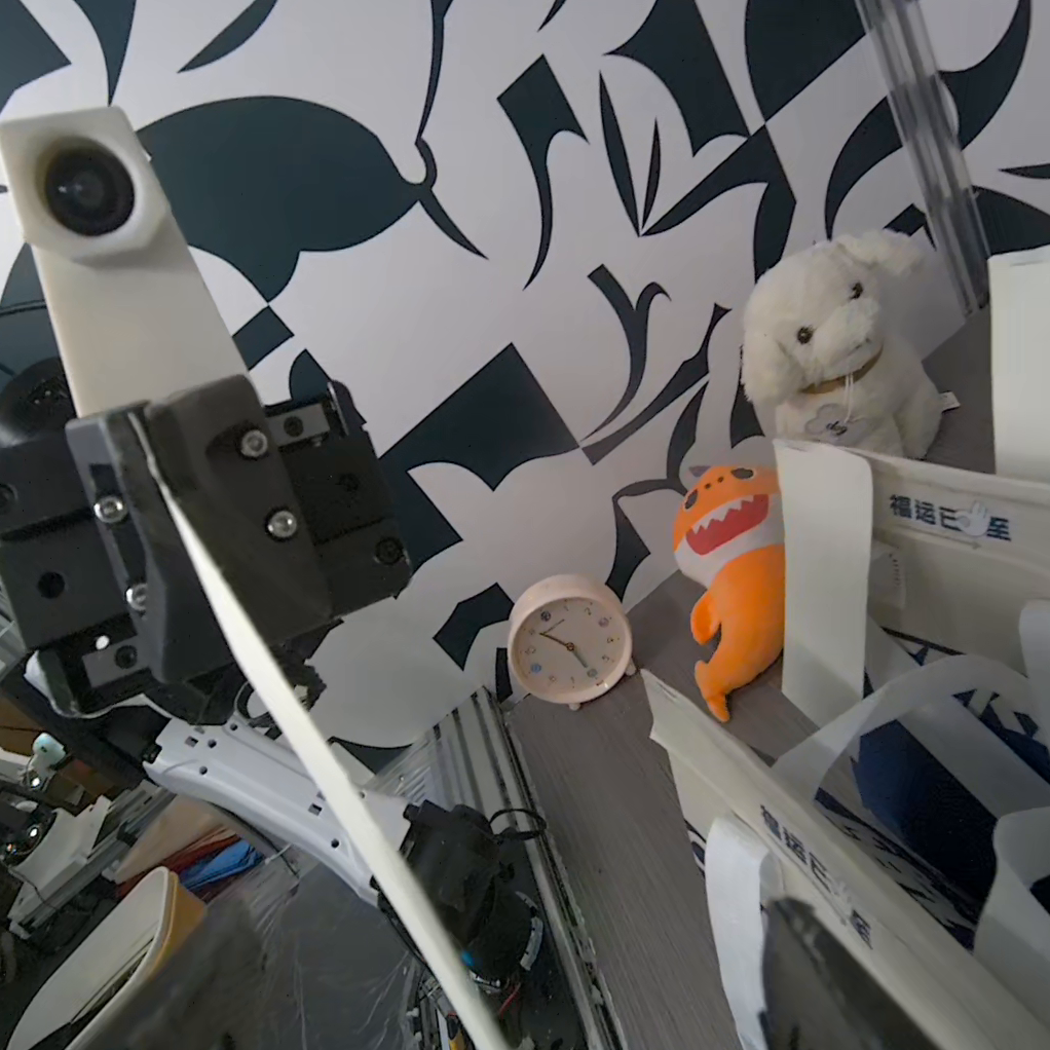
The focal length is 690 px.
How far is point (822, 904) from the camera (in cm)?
21.9
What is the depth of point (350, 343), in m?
0.674
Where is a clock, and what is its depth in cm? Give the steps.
Location: (568, 622)
Edge pixels: (510, 670), (622, 609)
Apparent size = √((622 - 510)² + (670 - 609)²) = 128 px
Real size ≈ 12.7 cm
Distance = focal length · real size / apparent size = 690 · 12.7 / 128 = 68.5 cm
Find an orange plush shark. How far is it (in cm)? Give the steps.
Location: (733, 511)
Edge pixels: (724, 466), (738, 687)
Apparent size = √((738 - 724)² + (687 - 466)²) = 221 px
Real size ≈ 19.3 cm
Distance = focal length · real size / apparent size = 690 · 19.3 / 221 = 60.3 cm
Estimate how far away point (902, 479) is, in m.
0.294
